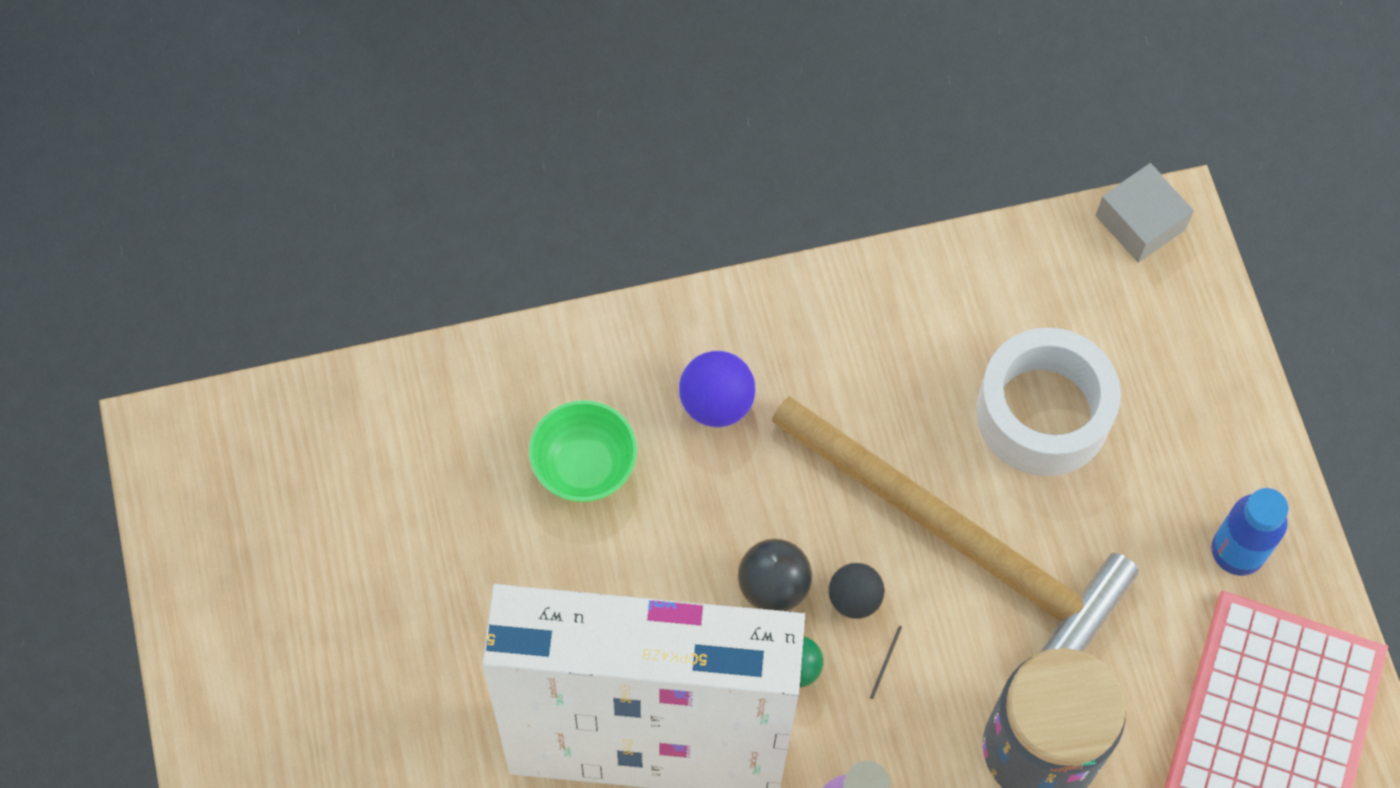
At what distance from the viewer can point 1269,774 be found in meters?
1.712

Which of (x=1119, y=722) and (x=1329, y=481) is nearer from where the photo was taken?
(x=1119, y=722)

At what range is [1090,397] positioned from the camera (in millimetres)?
1835

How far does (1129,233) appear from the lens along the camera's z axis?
187.7 centimetres

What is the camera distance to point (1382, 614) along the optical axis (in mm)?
2699

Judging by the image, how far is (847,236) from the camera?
2882 millimetres

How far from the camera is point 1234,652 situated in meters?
1.751

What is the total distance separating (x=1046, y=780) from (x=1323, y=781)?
0.733 ft

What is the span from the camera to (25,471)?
274.4cm

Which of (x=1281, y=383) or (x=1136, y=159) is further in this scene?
(x=1136, y=159)

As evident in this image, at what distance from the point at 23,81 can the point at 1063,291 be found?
1.605 metres

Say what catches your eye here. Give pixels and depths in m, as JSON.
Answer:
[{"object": "hammer", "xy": [968, 534], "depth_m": 1.773}]

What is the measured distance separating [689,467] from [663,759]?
0.890ft

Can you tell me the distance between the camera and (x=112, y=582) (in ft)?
8.829

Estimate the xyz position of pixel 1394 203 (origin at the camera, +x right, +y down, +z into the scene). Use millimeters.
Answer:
(871, -239, 2912)

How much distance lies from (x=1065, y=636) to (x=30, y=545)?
1.430m

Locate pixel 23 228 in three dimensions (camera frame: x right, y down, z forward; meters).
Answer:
(-0.836, -0.205, 2.870)

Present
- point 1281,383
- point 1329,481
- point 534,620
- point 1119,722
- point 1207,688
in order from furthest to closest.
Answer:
point 1329,481 → point 1281,383 → point 1207,688 → point 1119,722 → point 534,620
